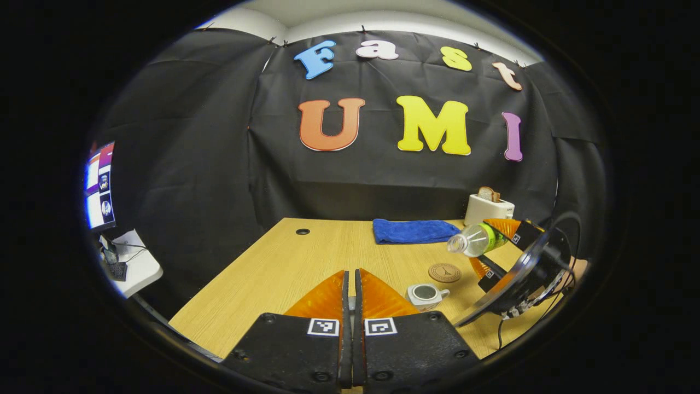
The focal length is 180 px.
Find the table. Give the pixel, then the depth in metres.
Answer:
(284, 262), 0.411 metres

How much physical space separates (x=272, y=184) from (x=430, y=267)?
764 mm

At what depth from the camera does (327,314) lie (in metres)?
0.08

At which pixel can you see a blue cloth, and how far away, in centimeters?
(414,230), 59.7 centimeters

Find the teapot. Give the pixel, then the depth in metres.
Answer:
(426,295), 0.227 metres

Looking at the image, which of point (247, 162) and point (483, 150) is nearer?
point (483, 150)

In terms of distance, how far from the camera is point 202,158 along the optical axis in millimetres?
510

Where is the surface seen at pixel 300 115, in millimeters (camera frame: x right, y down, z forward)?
(-239, -468, 732)

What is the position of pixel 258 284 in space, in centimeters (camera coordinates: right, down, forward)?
(-20.0, 21.0, 30.4)

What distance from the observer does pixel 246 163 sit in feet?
2.42

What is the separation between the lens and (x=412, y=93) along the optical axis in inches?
24.73

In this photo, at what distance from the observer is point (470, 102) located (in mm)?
572

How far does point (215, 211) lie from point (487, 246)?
0.89m

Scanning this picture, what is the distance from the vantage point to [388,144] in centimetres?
69.6

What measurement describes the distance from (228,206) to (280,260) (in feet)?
1.52

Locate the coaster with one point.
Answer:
[444,272]

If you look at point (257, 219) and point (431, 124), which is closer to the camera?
point (431, 124)

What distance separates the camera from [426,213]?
71.9cm

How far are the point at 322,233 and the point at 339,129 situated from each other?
0.51 metres

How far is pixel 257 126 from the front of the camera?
2.347 ft

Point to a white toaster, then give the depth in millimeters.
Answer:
[488, 207], 501 millimeters

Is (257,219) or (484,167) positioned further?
(257,219)
